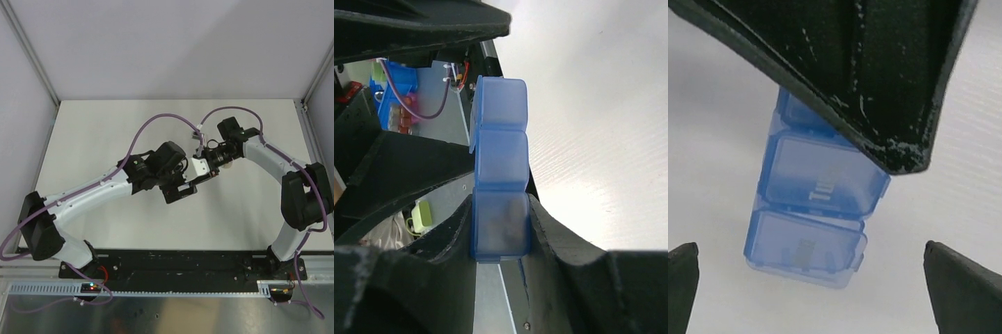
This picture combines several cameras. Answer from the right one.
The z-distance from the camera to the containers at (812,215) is 0.125 metres.
